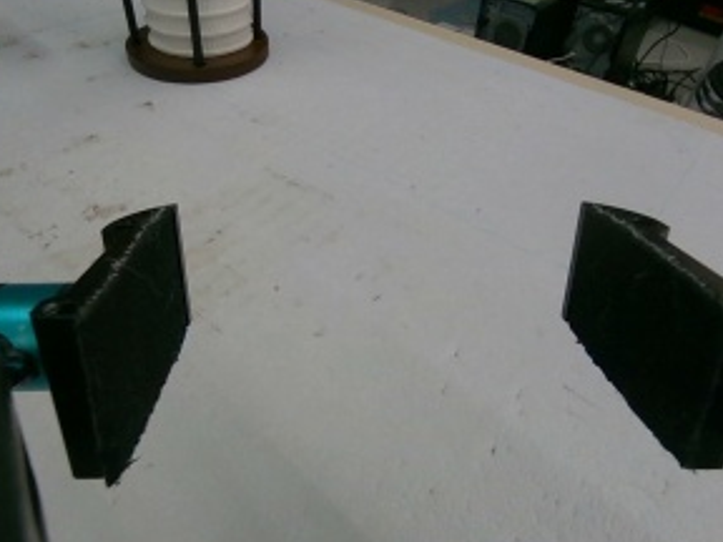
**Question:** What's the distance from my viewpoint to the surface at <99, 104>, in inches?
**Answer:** 13.8 in.

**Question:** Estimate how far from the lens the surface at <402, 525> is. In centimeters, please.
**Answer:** 17.2 cm.

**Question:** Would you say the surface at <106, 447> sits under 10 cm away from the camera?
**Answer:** Yes.

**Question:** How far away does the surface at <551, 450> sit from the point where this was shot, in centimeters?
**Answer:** 19.5 cm.

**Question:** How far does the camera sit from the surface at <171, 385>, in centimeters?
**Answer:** 20.1 cm.

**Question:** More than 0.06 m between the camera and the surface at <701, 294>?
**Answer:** Yes.

